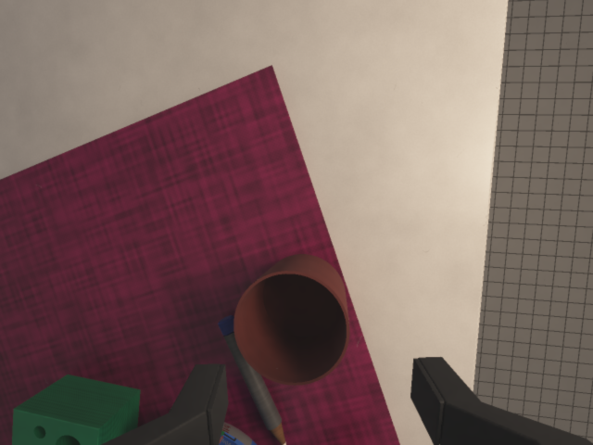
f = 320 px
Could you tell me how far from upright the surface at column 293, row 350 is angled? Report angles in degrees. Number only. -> 1
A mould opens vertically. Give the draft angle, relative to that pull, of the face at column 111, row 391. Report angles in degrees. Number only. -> 0
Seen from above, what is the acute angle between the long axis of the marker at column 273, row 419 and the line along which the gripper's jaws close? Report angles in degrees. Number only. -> 66
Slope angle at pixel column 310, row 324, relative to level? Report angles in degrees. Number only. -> 0
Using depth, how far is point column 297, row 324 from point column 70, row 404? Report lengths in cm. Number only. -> 16.8
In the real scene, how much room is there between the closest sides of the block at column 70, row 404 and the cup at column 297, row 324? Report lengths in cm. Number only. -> 11.9
